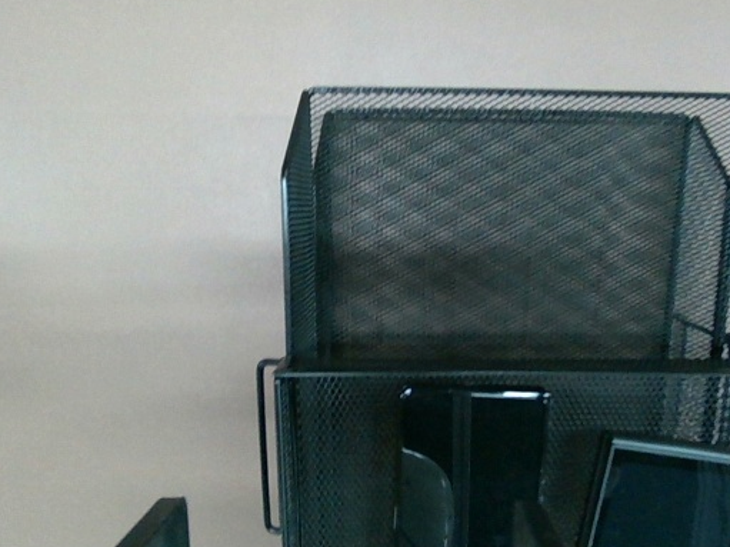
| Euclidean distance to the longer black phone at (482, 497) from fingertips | 118mm |
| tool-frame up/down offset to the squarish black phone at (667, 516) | 49mm down |
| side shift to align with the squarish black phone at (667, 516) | 143mm right |
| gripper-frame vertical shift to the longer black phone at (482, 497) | 41mm down |
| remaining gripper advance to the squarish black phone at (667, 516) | 92mm |
